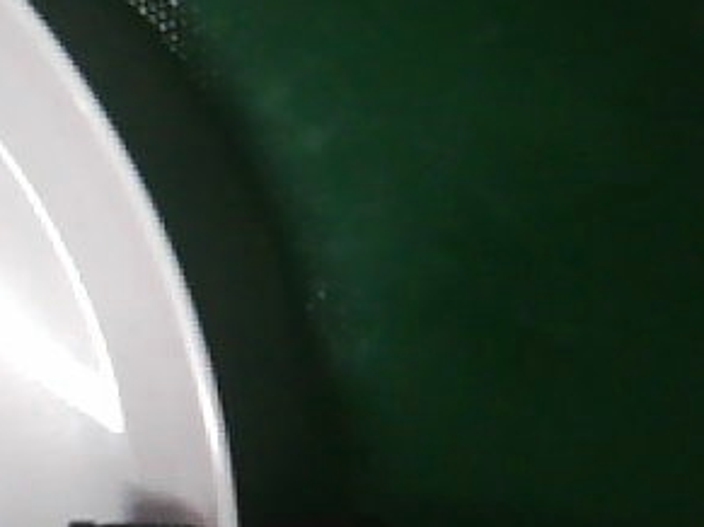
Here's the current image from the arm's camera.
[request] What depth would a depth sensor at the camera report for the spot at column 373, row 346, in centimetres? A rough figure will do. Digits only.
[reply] 12
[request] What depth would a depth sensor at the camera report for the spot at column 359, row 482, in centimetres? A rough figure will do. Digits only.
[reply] 12
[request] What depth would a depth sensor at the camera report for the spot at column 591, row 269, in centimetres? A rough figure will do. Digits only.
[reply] 11
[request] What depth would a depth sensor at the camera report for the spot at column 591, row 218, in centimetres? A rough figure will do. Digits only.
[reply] 11
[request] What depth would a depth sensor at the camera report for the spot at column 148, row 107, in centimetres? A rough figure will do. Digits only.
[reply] 12
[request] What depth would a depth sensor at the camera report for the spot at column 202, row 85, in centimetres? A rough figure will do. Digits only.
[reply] 11
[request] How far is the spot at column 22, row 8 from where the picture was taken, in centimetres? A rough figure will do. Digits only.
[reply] 10
